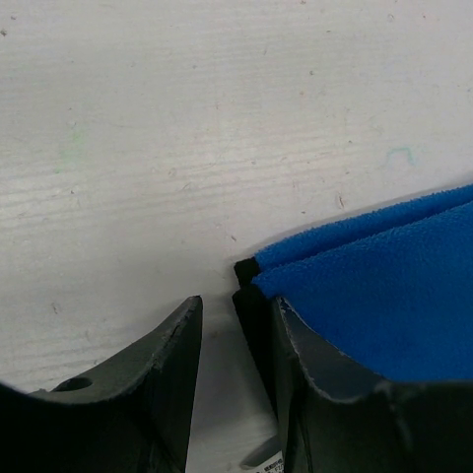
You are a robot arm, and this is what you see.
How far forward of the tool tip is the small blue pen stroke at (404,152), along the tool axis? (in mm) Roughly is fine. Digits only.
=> 65
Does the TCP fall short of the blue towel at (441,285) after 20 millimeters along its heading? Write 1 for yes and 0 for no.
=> 0
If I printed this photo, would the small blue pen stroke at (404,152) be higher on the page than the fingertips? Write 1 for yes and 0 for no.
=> 1
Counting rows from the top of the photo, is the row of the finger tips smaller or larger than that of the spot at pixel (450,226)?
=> larger
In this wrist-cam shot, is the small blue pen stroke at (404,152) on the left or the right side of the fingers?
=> right
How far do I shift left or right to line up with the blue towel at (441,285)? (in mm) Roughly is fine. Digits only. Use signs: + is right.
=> 83
